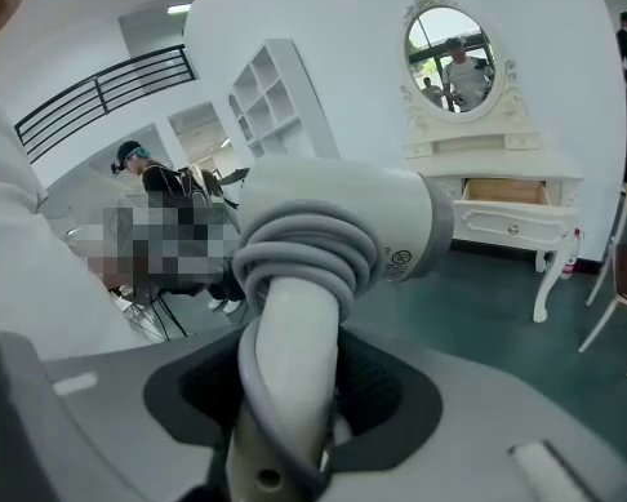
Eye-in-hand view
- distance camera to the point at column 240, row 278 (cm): 10.3
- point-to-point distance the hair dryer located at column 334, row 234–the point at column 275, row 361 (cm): 6.7
